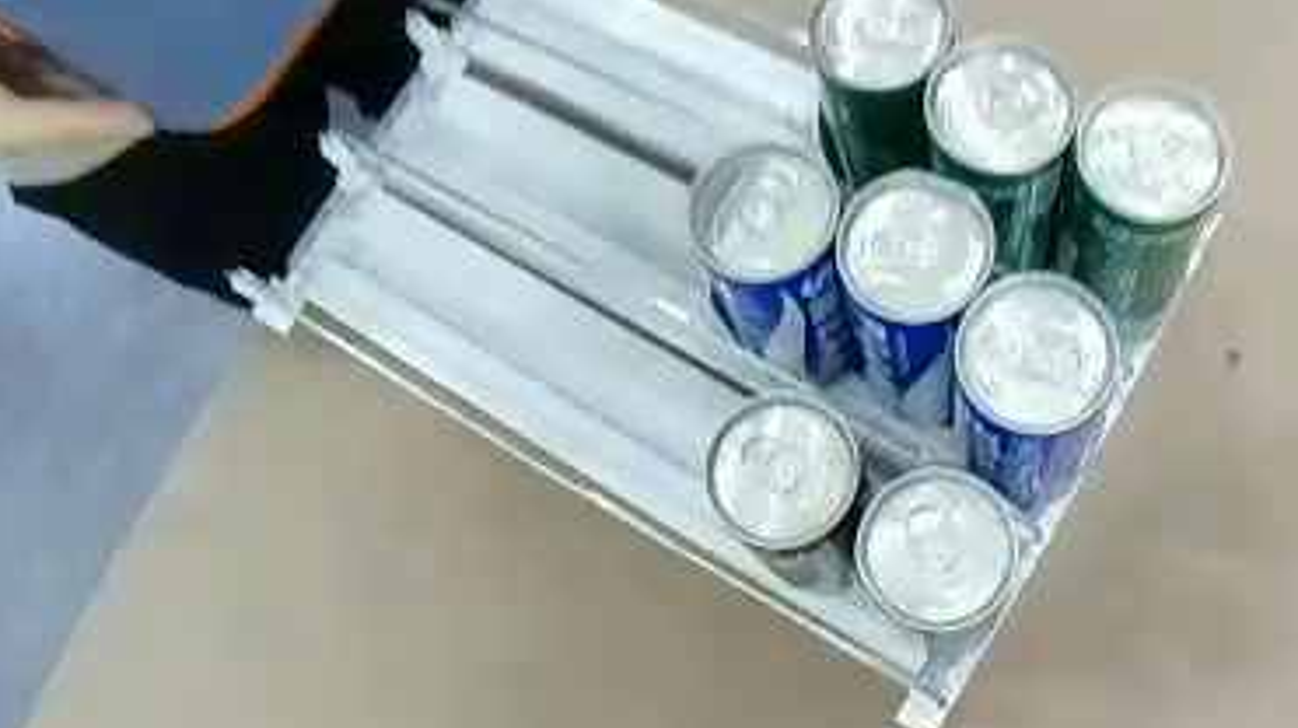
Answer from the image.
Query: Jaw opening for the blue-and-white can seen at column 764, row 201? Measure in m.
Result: About 0.041 meters
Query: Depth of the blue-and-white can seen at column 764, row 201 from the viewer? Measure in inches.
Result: About 16.4 inches
